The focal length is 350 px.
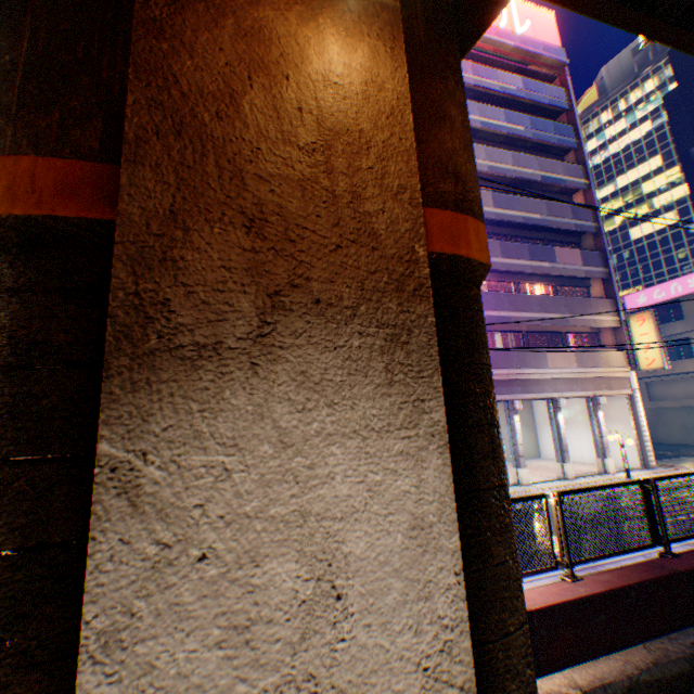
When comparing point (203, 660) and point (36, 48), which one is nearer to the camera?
point (203, 660)

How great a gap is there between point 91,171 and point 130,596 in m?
1.99

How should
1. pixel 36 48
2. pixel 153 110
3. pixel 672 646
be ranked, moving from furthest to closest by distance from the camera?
pixel 672 646
pixel 36 48
pixel 153 110

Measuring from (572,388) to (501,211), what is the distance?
35.6ft

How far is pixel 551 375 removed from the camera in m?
18.9

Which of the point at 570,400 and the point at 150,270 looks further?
the point at 570,400

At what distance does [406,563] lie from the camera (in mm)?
1547

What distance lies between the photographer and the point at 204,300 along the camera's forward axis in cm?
154

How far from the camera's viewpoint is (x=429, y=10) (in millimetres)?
2889

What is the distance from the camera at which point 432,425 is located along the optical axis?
1726 millimetres

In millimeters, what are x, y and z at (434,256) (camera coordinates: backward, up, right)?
(-2365, 617, 595)

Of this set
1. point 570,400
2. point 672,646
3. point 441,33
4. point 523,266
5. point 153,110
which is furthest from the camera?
point 570,400

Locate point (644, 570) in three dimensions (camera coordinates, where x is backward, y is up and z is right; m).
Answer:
(-5.64, -3.64, 4.84)

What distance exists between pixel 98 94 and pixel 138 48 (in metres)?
0.42

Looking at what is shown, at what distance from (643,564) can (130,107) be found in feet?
28.9

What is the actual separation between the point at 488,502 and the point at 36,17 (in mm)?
3861

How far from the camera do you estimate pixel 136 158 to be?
159cm

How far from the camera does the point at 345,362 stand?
5.46 feet

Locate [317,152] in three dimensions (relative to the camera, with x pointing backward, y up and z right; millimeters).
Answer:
(-1873, 1051, -161)

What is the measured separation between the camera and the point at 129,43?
2.04m

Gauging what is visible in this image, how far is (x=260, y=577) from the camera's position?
1375 mm

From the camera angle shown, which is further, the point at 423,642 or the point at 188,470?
the point at 423,642

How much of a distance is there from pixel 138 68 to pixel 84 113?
1.54ft
